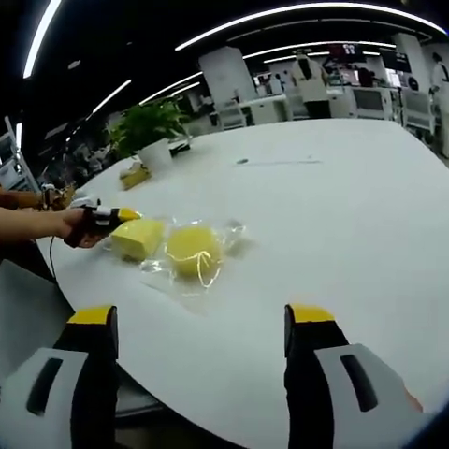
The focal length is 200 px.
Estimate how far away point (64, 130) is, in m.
4.254
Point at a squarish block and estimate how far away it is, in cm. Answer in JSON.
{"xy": [136, 238], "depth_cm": 35.1}
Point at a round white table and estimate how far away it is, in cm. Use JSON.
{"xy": [348, 215], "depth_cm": 25.7}
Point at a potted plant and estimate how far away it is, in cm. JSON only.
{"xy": [149, 138], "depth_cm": 78.7}
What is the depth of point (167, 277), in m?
0.304
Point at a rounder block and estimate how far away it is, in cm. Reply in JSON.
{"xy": [192, 251], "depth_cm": 27.5}
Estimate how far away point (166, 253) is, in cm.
29.5
